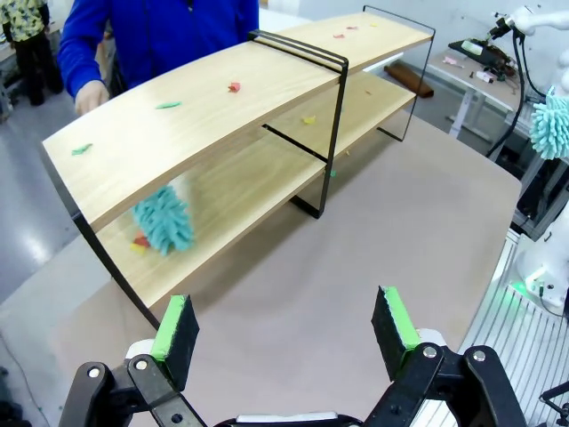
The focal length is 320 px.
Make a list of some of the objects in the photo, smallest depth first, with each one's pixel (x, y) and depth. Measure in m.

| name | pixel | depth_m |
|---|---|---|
| wooden shelf | [113, 157] | 0.316 |
| teal microfiber duster | [163, 218] | 0.431 |
| wooden shelf | [228, 193] | 0.534 |
| brown cylinder | [397, 70] | 2.472 |

